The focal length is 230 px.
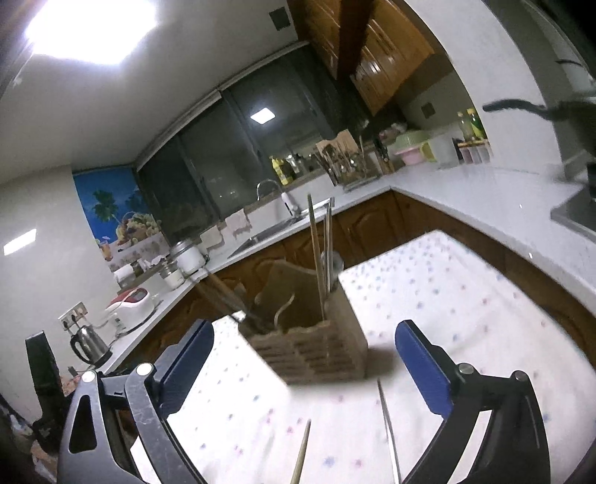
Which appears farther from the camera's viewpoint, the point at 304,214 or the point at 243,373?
the point at 304,214

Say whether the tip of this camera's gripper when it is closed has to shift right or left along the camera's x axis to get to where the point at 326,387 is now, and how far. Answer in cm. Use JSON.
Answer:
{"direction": "right", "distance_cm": 3.5}

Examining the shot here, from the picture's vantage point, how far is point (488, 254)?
0.380 metres

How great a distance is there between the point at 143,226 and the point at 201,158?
930mm

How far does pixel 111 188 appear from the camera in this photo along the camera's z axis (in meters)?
1.639

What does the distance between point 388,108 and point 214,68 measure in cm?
153.9

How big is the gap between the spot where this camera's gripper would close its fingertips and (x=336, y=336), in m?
0.147

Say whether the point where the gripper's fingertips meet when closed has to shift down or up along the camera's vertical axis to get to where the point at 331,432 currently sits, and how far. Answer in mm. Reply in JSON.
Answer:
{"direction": "down", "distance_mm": 185}

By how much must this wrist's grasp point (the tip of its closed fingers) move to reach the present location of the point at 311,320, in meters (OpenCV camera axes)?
(0.011, 0.059, 0.200)

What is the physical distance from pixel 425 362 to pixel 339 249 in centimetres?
129.4

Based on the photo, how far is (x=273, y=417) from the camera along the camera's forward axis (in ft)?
0.935

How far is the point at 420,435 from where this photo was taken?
163 mm

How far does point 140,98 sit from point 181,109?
1.867 ft

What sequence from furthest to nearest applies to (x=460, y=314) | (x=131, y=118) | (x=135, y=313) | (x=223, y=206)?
(x=223, y=206)
(x=131, y=118)
(x=135, y=313)
(x=460, y=314)

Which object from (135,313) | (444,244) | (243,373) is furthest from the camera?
(135,313)

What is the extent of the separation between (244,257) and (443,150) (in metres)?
1.290

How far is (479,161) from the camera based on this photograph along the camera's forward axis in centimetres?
68.3

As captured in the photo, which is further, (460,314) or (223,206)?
(223,206)

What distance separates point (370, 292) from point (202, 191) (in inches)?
82.84

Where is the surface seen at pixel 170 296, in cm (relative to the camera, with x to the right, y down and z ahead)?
(-95.3, 29.6, 143.4)

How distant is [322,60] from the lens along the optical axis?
4.700 feet

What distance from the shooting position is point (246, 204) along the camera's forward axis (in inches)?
81.32

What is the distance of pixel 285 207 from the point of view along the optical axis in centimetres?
185.4

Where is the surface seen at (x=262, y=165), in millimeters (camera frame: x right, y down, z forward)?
(-357, -804, 1916)

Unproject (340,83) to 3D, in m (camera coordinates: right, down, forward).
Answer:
(0.333, -1.518, 1.581)

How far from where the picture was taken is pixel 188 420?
329mm

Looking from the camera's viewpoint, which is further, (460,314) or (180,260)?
(180,260)
